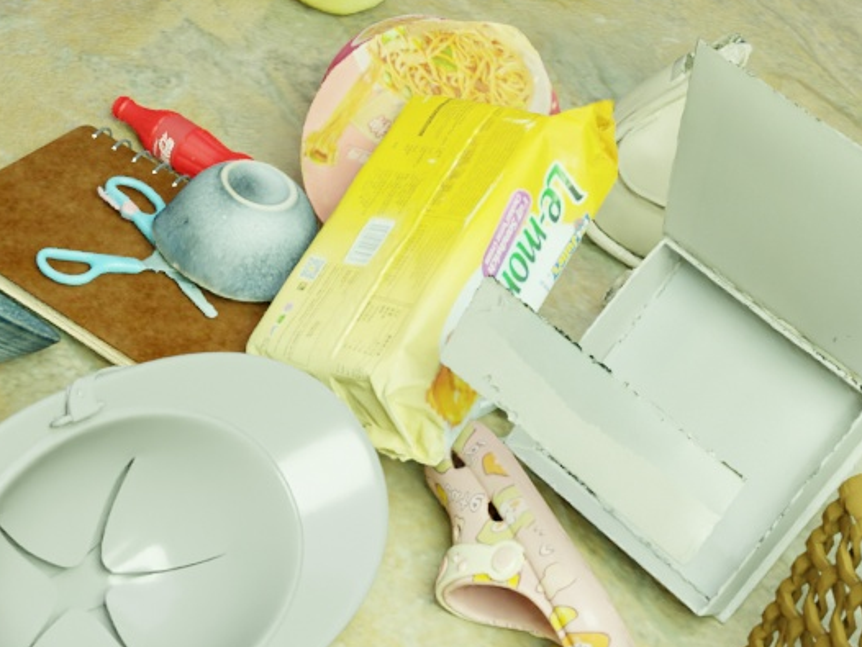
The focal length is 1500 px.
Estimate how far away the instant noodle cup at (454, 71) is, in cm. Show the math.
Edge pixels: (299, 162), (537, 50)
Real span ≈ 18.0 cm
Span in the image = √((537 − 299)² + (162 − 50)²) = 263 px
Distance from the camera = focal length × real span ÷ span in the image = 1500 × 18.0 ÷ 263 = 102.7 cm
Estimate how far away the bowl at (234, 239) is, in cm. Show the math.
Edge pixels: (160, 210), (280, 290)
Real span ≈ 9.1 cm
Span in the image = √((280 − 160)² + (290 − 210)²) = 144 px
Distance from the camera = focal length × real span ÷ span in the image = 1500 × 9.1 ÷ 144 = 94.8 cm
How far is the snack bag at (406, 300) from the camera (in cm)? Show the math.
Edge pixels: (602, 102), (390, 457)
Real span ≈ 24.6 cm
Span in the image = √((602 − 390)² + (457 − 102)²) = 413 px
Distance from the camera = focal length × real span ÷ span in the image = 1500 × 24.6 ÷ 413 = 89.3 cm
